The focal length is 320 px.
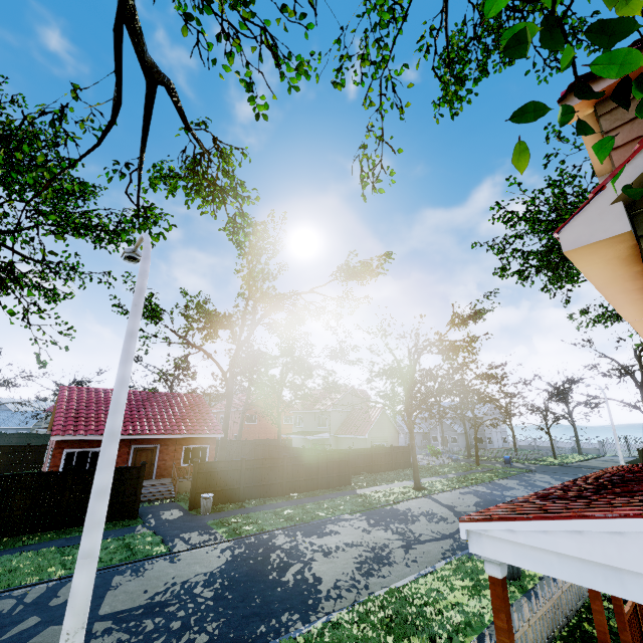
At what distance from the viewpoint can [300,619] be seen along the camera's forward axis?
8172mm

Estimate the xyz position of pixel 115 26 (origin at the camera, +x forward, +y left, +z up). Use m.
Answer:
(5.07, 3.26, 4.65)

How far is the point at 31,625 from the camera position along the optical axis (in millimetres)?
7789

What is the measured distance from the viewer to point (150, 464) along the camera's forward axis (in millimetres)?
22203

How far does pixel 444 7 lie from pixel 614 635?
15824 mm

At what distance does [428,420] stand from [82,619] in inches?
2870

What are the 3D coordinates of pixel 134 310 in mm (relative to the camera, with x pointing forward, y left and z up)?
(5629, 3281, 185)

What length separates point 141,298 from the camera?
226 inches

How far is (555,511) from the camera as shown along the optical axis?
317 cm

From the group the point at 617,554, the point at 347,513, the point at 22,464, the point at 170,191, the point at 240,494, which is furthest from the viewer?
the point at 22,464

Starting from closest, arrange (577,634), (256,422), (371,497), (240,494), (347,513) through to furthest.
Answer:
1. (577,634)
2. (347,513)
3. (240,494)
4. (371,497)
5. (256,422)

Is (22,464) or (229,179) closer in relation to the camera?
(229,179)

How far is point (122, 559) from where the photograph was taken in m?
11.6

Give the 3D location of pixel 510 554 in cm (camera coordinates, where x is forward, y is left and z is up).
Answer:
(321, -189, -232)

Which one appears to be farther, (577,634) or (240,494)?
(240,494)

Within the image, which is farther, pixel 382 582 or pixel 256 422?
pixel 256 422

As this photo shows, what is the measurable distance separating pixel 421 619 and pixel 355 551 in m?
5.01

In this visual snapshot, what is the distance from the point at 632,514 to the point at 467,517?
1.44 meters

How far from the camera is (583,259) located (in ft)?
10.7

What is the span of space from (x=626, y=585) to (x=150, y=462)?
2548 centimetres

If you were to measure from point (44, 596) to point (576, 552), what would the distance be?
13.2 meters

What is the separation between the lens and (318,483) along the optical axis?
23.1m

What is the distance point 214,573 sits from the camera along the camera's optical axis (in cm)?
1060
